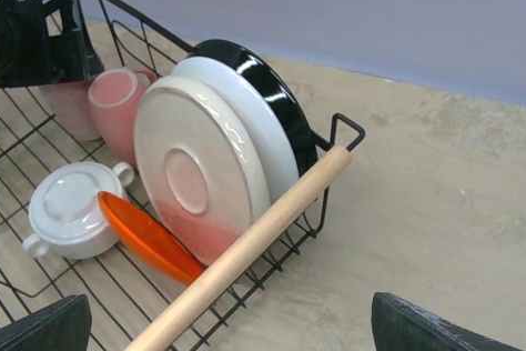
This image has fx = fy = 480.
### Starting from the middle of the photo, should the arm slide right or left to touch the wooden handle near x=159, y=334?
left

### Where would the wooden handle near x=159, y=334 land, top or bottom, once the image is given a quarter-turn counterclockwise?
bottom

